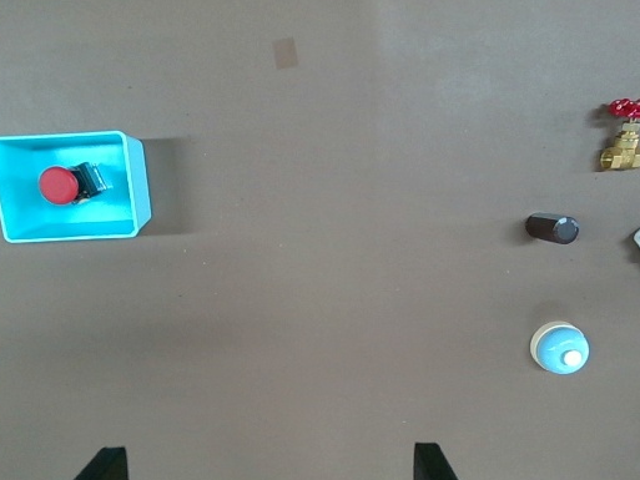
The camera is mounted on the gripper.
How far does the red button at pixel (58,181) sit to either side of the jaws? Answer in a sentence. I need to move sideways to line up with the red button at pixel (58,181), and the move is 23.9 cm to the left.
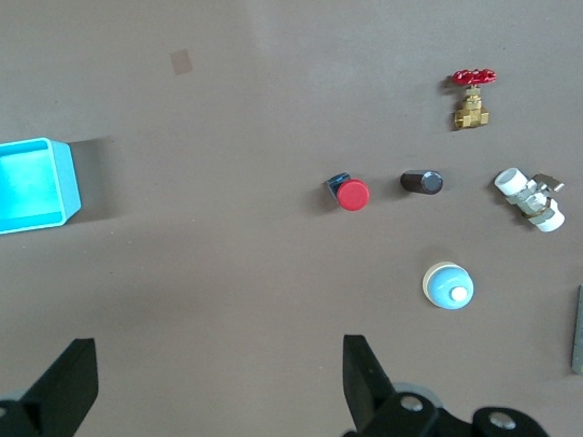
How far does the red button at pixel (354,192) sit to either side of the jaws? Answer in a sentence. I need to move sideways to line up with the red button at pixel (354,192), and the move is 13.6 cm to the right.
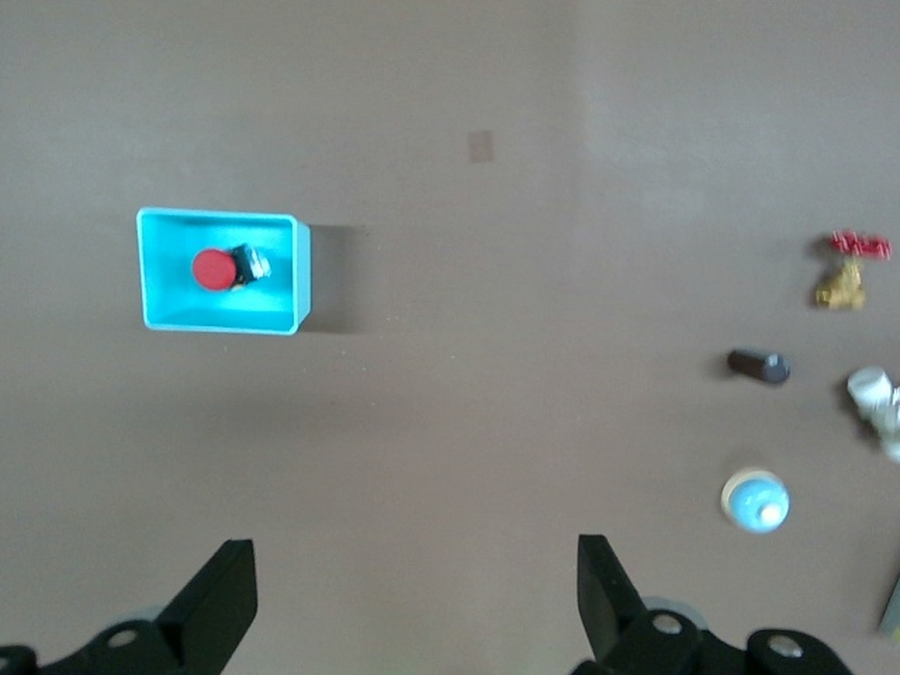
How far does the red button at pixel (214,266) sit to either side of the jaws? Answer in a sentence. I need to move sideways to line up with the red button at pixel (214,266), and the move is 20.4 cm to the left.
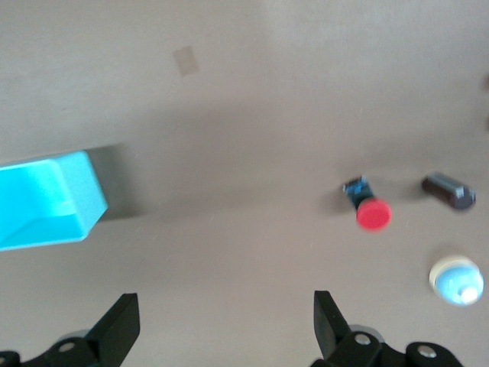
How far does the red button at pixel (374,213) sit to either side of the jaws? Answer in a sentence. I need to move sideways to line up with the red button at pixel (374,213), and the move is 15.2 cm to the right.
